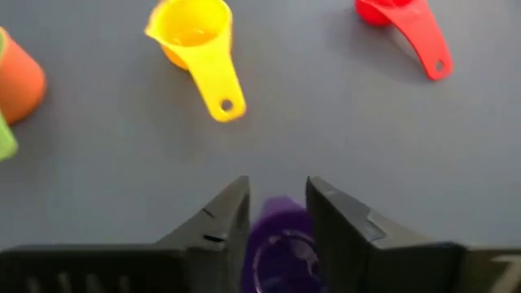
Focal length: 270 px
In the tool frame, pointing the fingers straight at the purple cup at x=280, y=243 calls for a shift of 5 millimeters right and 76 millimeters down.
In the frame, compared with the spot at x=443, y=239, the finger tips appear higher.
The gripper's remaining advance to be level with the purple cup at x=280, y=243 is 59 millimeters.
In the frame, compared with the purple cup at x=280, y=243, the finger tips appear higher.
